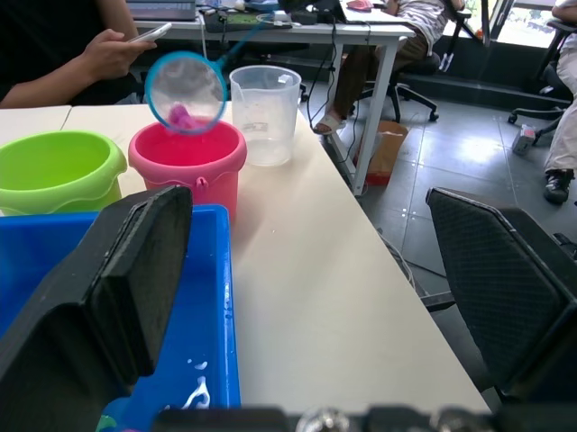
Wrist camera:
Give the range difference of point (398, 139) relative to point (153, 365). I need it in millimeters. Just the number.
1532
Give the range difference of point (206, 398) relative to point (100, 241). I need it in millimeters. Just the number.
171
Give the range difference of point (87, 64) relative to point (318, 319). I need it in millimeters. Just the number.
489
what depth is point (257, 388) at
I need it in millimeters. Just the number.
248
